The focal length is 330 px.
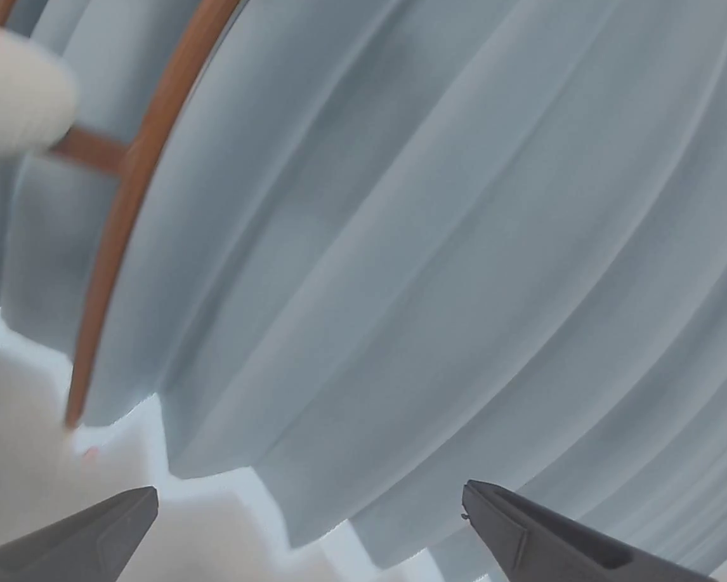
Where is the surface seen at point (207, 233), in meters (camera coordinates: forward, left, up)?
(0.339, 0.171, 0.068)

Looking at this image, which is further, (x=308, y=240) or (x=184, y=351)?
(x=184, y=351)

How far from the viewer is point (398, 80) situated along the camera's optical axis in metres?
0.295

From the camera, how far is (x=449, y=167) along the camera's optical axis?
301 millimetres

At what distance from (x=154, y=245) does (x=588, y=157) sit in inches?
17.67

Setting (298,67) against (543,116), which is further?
(543,116)

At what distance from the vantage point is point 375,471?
370mm

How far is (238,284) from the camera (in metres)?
0.381

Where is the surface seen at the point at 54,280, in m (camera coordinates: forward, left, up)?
(0.324, 0.411, 0.027)

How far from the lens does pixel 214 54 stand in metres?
0.223

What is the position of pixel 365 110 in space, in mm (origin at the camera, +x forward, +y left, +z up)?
(313, -6, 181)

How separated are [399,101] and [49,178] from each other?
0.396 m

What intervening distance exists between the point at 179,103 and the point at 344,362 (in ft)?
1.131

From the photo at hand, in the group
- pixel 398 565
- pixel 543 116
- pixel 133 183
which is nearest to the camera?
pixel 133 183

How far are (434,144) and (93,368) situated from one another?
1.432 feet

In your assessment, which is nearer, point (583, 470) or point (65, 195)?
point (65, 195)

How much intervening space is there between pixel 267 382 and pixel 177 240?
7.12 inches

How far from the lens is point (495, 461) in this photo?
413 mm

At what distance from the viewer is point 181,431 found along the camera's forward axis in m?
0.374

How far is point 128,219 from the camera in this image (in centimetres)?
24.9

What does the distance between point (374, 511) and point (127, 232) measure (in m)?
0.534

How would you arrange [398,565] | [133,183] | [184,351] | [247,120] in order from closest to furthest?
[133,183] → [247,120] → [184,351] → [398,565]

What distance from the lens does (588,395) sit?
1.228 feet
